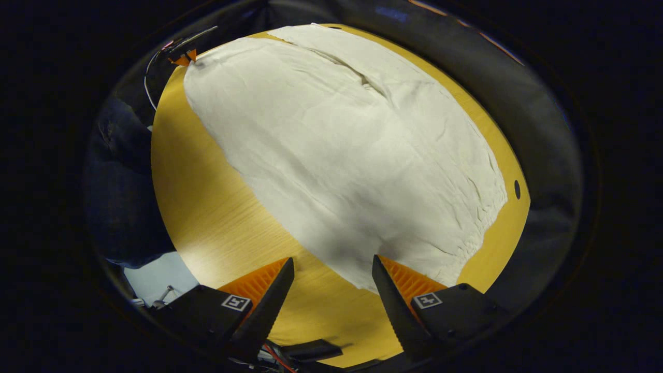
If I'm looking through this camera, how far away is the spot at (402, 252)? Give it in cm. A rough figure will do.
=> 15 centimetres
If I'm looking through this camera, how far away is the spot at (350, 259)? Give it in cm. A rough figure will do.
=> 15 centimetres
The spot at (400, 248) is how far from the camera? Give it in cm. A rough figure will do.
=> 15 centimetres
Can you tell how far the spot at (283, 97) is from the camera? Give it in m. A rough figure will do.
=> 0.17 metres
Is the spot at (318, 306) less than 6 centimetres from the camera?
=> no
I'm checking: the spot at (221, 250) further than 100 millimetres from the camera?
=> yes
